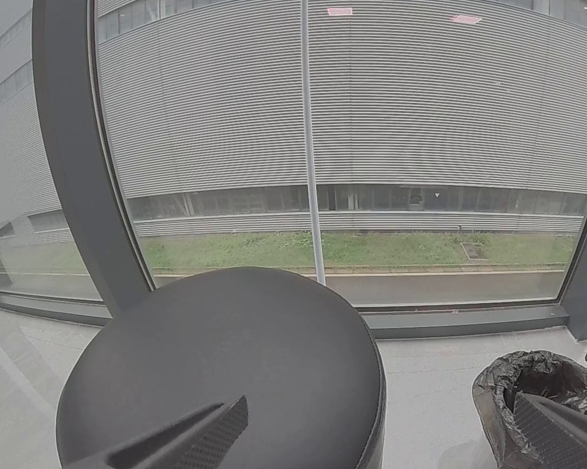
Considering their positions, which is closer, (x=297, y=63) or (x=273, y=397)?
(x=273, y=397)

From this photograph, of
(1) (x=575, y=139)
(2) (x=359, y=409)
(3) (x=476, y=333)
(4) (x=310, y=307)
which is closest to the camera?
(2) (x=359, y=409)

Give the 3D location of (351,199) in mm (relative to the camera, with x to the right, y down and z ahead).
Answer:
(145, -90, 715)

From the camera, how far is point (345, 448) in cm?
15.3

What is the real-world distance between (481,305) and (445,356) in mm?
225

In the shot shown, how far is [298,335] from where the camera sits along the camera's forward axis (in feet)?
0.81

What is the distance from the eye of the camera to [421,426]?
50.6 centimetres

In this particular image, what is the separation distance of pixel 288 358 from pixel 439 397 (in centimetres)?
56.6

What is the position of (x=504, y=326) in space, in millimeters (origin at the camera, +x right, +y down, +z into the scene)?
(629, 279, 666)

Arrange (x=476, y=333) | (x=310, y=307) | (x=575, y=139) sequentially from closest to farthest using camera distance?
(x=310, y=307)
(x=575, y=139)
(x=476, y=333)

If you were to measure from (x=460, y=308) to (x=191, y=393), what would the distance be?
0.82 metres

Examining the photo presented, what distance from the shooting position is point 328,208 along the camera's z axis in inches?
29.07

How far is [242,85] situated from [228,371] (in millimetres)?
638

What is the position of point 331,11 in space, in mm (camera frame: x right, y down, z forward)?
(51, -498, 543)

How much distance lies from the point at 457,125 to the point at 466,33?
223 millimetres

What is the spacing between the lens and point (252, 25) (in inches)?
23.29

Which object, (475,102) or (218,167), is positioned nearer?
(475,102)

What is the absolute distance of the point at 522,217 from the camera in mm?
610

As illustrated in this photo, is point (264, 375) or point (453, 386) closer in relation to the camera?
point (264, 375)

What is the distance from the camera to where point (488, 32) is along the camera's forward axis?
1.526 feet

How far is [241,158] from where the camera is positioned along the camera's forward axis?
0.73 metres

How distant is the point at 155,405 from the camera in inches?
7.84

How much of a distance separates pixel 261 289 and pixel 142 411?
0.554 ft
